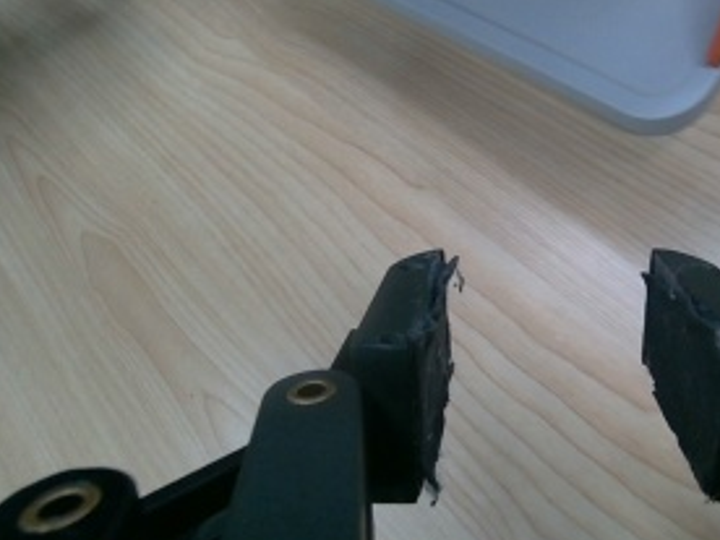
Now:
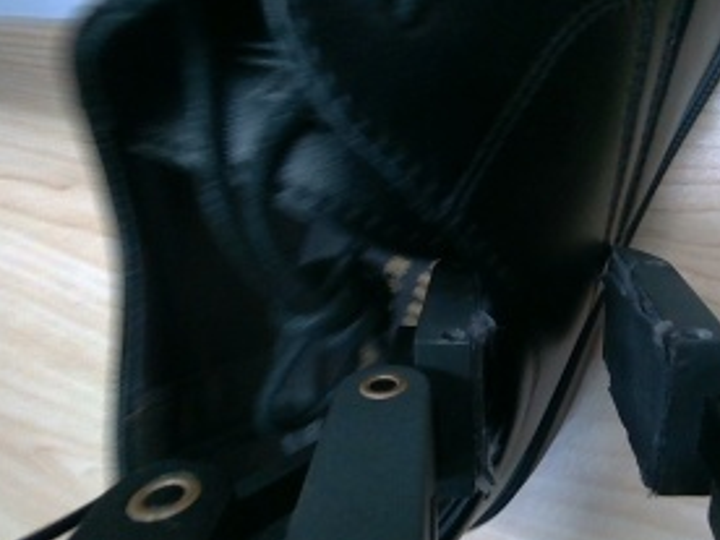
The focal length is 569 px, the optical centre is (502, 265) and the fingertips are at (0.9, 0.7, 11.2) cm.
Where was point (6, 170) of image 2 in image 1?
[366, 144]
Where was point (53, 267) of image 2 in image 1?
[343, 231]
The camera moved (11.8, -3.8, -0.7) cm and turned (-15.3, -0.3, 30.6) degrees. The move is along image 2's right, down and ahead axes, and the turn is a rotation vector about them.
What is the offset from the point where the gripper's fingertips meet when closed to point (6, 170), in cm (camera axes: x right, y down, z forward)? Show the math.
Match in image 1: (366, 144)
Lens distortion: small
With the camera's turn undone = (366, 144) rotated by (15.3, 0.3, -30.6) degrees = (271, 76)
Shift in x = 271 - 6 = 265 px
Pixels from centre = 271 - 502 = -231 px
Depth = (focal length * move right - pixels from centre * move ahead) / shift = (569 * 11.8 - (-231) * (-0.7)) / 265 = (6714.2 - 161.7) / 265 = 6552.5 / 265 = 24.7 cm
Right of the camera ≈ -21.8 cm
Down from the camera ≈ -4.2 cm
From the fingertips = (right, down, depth) - fingertips = (-21.8, -4.2, 24.7) - (0.9, 0.7, 11.2) = (-22.7, -4.9, 13.5) cm
Between the fingers? no
